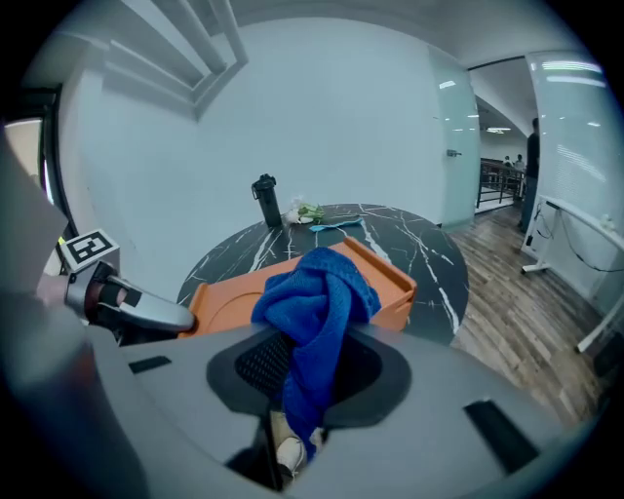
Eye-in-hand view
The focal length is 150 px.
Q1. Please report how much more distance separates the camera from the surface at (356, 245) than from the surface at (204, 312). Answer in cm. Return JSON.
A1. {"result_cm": 5.9}

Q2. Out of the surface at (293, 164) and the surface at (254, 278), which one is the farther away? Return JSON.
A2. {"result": "surface at (293, 164)"}

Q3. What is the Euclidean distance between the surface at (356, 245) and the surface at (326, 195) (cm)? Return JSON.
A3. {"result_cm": 113.9}

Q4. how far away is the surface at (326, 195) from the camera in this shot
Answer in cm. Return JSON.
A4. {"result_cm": 125.3}

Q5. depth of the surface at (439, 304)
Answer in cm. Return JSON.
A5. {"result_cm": 17.1}

